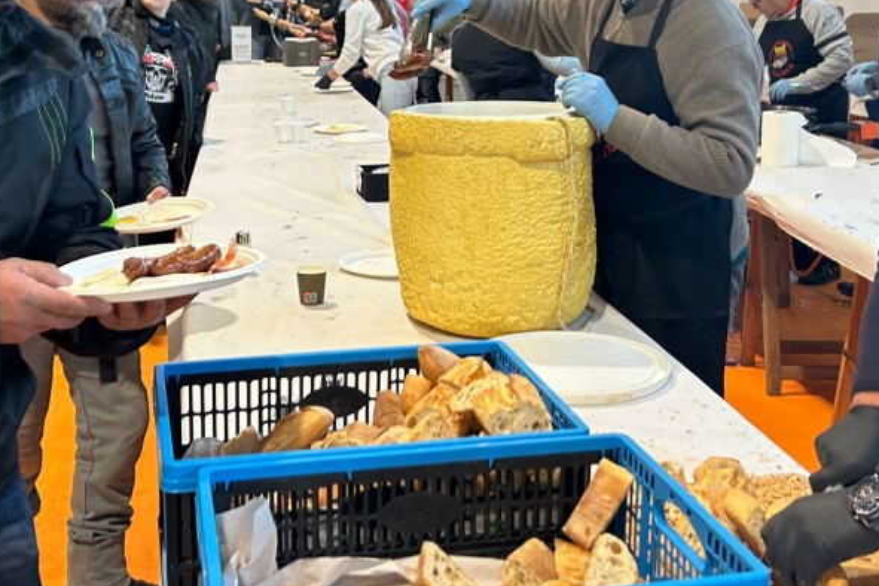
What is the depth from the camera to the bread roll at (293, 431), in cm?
122.8
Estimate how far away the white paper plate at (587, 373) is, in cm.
175.0
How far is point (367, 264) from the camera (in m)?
2.46
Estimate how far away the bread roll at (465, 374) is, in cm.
129.7
